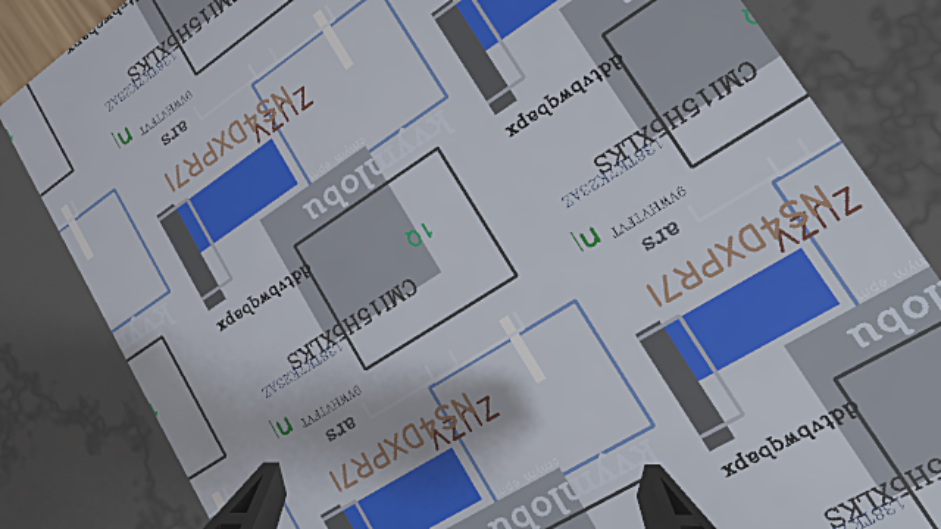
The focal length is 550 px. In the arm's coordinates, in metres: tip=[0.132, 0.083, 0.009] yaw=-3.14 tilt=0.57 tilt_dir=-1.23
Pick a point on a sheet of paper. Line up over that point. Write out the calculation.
Sheet of paper: pixel (493, 262)
Going straight down, the gripper lands at: (487, 432)
Offset right in the image: about 0.001 m
Offset up in the image: about 0.048 m
Image right, in the arm's axes = (cos(yaw), sin(yaw)) = (cos(-3.14), sin(-3.14)) = (-1.000, -0.002)
Image up, in the arm's axes = (-sin(yaw), cos(yaw)) = (0.002, -1.000)
Move = offset right * image right + offset up * image up = 0.001 * (-1.000, -0.002) + 0.048 * (0.002, -1.000) = (-0.001, -0.048) m
Target = tip + move = (0.132, 0.083) + (-0.001, -0.048) = (0.131, 0.035) m
Length of the move = sqrt((-0.001)^2 + (-0.048)^2) = 0.048 m
Lined up before moving (within 0.02 m)? 0.048 >= 0.02, so no
